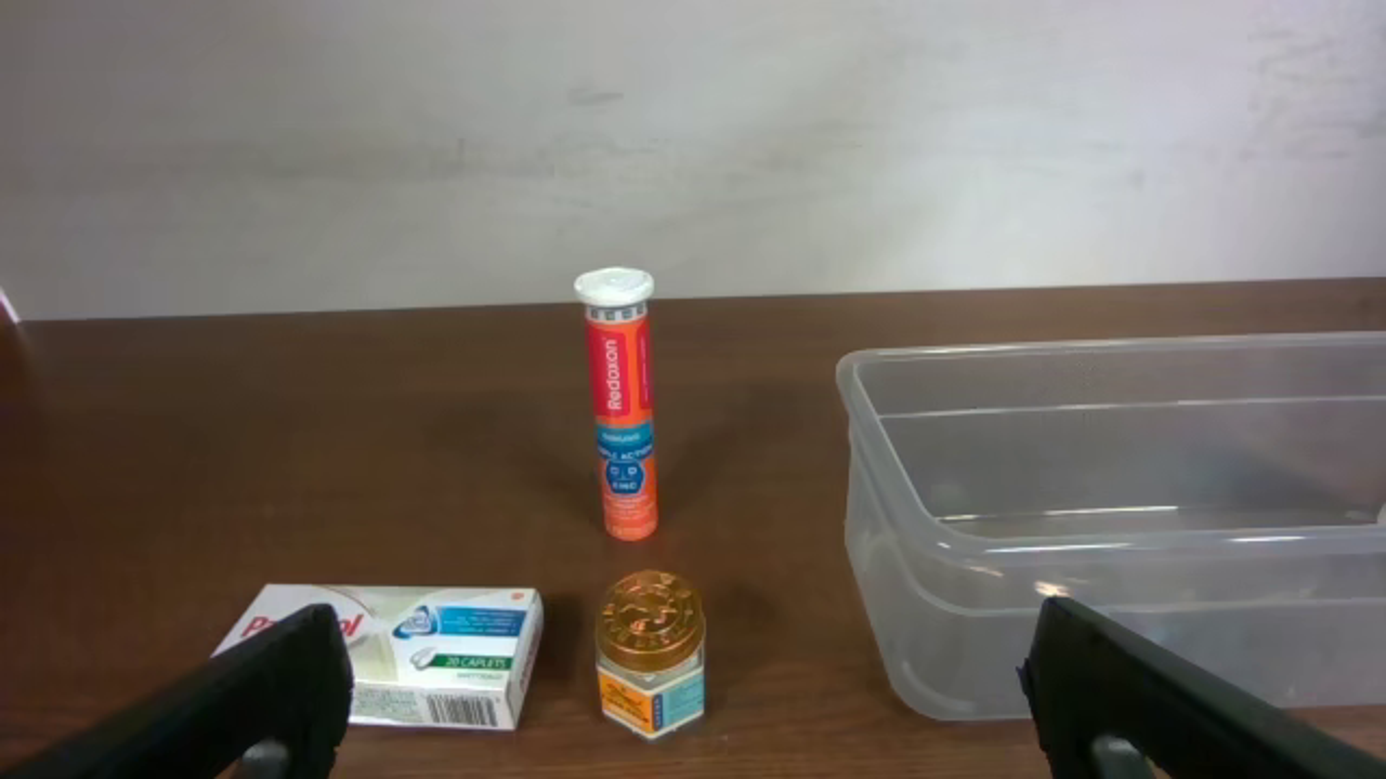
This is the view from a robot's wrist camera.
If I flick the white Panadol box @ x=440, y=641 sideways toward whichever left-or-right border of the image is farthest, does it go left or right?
Right
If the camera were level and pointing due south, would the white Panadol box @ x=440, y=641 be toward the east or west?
East
